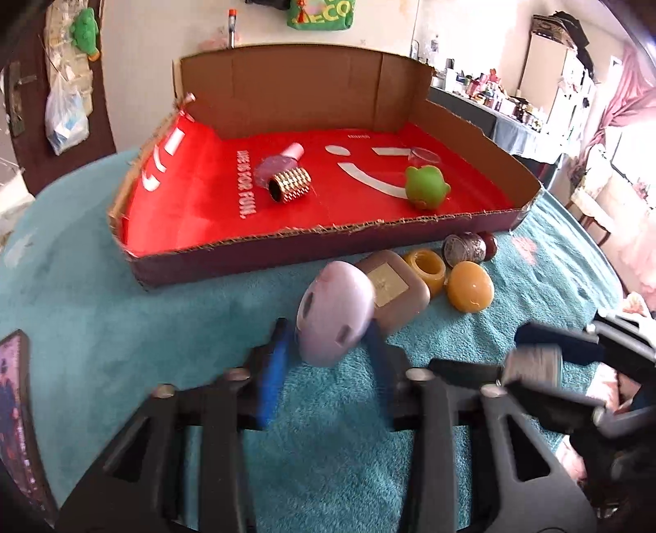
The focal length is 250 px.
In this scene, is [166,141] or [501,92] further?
[501,92]

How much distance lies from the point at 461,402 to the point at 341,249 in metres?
0.12

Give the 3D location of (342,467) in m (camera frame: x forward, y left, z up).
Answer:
(0.091, -0.008, -0.098)

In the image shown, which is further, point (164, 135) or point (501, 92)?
point (501, 92)

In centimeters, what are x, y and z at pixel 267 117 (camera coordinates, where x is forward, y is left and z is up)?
(31.3, 8.3, 20.6)

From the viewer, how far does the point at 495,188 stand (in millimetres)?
243

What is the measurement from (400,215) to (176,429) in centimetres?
22.2

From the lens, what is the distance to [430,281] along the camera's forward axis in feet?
0.51

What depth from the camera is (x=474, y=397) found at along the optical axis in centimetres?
6.5

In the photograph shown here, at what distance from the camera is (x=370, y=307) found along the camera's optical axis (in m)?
0.11

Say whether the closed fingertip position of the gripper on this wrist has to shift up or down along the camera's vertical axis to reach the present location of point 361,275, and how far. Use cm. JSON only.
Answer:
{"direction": "up", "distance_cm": 2.9}

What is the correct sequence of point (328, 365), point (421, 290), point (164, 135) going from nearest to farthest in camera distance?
1. point (328, 365)
2. point (421, 290)
3. point (164, 135)

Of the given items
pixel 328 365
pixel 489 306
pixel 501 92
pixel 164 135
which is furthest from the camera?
pixel 501 92

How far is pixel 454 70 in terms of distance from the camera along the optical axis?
1225mm

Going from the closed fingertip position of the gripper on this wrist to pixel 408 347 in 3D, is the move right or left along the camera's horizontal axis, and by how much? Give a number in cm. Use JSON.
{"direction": "right", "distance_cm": 4.9}

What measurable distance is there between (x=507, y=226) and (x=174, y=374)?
31.6 cm

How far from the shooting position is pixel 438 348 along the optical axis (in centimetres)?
13.9

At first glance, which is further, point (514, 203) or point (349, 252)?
point (514, 203)

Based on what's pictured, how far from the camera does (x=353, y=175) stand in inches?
10.17

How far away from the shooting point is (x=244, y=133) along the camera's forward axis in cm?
31.8

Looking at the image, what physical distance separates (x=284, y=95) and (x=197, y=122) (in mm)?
128

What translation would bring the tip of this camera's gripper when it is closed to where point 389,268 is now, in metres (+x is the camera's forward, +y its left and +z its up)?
(0.018, -0.038, 0.031)

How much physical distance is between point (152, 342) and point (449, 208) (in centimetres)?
28.5

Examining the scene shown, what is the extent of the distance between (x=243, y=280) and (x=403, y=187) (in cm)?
19.2

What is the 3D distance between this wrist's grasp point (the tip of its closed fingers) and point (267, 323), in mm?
35

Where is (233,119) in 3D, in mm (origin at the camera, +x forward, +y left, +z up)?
(298, 129, 199)

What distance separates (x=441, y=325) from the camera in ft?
0.49
